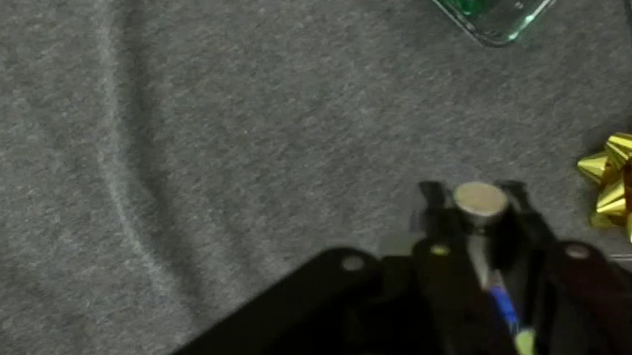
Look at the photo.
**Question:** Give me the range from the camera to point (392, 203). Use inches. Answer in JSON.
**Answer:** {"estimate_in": 12.1}

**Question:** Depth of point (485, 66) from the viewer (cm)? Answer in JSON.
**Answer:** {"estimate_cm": 29.3}

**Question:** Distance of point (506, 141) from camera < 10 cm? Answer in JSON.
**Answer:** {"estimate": false}

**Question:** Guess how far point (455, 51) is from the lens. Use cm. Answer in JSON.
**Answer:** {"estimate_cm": 29.2}

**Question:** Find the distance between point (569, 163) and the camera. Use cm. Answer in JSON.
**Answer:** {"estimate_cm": 30.1}

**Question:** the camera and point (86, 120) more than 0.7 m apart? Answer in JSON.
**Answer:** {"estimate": false}

